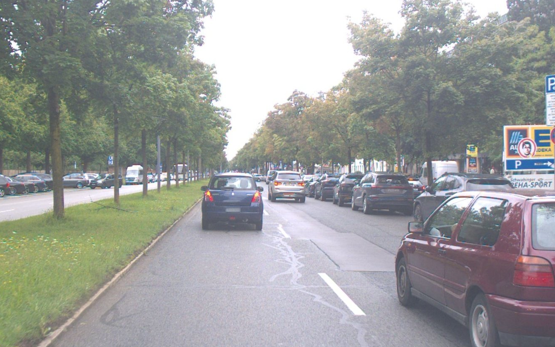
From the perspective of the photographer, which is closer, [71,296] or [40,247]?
[71,296]

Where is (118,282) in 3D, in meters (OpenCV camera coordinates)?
(-2.19, 1.43, 9.27)

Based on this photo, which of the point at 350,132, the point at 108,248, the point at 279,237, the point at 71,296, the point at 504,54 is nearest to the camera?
the point at 71,296

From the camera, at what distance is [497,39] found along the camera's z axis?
2739 centimetres

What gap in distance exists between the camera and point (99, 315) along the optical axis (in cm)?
722

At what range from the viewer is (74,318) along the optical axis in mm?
6741

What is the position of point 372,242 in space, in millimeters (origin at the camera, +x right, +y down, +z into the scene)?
(2160, 1508, 15639)

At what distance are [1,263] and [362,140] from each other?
126 feet

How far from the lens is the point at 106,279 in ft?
28.7

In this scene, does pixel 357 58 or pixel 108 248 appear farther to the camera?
pixel 357 58

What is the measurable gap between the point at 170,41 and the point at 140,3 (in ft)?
11.8

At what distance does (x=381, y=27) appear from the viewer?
26.8 m

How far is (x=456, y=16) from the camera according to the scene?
25595 mm

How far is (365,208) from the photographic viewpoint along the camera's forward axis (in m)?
27.6

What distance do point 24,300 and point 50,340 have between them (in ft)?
3.24

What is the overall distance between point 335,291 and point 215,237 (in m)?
7.70

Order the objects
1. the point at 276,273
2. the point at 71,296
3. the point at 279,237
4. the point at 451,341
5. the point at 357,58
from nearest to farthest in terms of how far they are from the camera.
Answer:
the point at 451,341, the point at 71,296, the point at 276,273, the point at 279,237, the point at 357,58

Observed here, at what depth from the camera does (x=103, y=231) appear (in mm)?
14867

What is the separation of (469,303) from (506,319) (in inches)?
26.7

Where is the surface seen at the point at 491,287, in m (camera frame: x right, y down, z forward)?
(1.74, 0.89, 5.62)

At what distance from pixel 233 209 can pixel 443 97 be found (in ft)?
34.0

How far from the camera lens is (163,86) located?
22.8 meters

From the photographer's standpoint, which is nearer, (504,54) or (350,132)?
(504,54)
